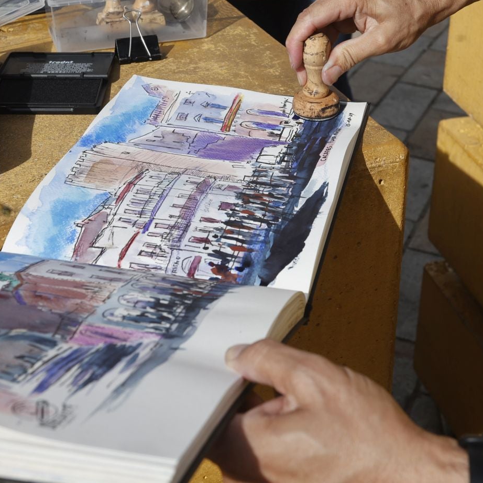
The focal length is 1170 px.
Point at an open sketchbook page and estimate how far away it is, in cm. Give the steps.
Pixel: (196, 187)
Edges: (23, 206), (343, 172)
Size in the image = sqrt((343 - 23)**2 + (206 - 172)**2) = 322 px
Actual size ~ 20.2 cm
Depth = focal length * actual size / size in the image = 1170 * 20.2 / 322 = 73.4 cm
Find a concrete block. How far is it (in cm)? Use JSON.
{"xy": [470, 211], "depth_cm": 105.8}
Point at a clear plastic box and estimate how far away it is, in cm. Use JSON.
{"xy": [86, 10], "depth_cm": 91.0}
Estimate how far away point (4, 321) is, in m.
0.613
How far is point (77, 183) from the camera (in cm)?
74.5
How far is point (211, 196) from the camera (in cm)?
72.7
